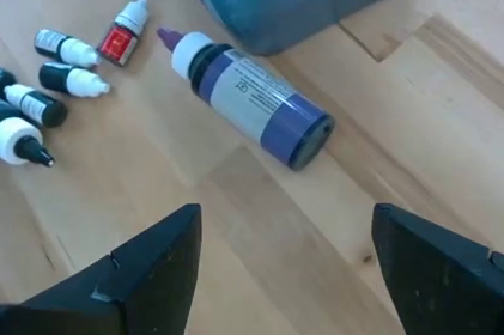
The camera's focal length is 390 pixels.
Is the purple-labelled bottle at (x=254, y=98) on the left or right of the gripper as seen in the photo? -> left
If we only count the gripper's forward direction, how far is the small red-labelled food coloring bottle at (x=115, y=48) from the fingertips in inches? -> ~6.5 in
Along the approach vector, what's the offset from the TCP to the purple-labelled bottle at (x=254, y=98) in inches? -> ~4.0 in
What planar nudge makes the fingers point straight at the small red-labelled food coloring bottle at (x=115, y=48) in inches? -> left 4.1 in / up 1.4 in
